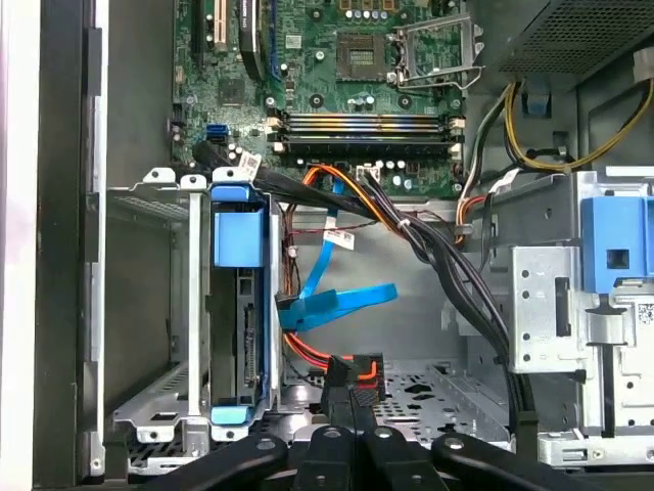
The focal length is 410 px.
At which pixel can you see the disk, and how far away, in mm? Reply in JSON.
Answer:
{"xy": [246, 318], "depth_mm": 200}

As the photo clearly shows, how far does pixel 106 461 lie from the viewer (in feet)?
0.584

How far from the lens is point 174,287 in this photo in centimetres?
34.4

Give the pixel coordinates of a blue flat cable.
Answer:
(337, 301)

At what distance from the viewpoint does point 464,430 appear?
224mm

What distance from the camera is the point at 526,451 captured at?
185 millimetres

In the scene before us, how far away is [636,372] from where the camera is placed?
195mm

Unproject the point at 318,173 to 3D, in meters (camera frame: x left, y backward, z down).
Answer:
(0.005, -0.308, -0.058)

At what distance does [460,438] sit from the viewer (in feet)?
0.356

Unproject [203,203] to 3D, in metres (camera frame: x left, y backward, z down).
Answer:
(0.060, -0.202, -0.023)

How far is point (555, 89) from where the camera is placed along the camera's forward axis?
0.348m

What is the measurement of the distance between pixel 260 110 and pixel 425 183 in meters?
0.151

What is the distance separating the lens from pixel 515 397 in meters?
0.210

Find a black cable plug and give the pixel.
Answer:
[353, 369]

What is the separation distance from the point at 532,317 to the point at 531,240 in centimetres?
6.3

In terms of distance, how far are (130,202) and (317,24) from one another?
0.223m

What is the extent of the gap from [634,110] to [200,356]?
33.3 centimetres

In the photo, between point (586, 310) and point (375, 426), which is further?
point (586, 310)

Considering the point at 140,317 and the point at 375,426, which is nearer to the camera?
the point at 375,426

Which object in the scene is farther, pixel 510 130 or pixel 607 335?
pixel 510 130
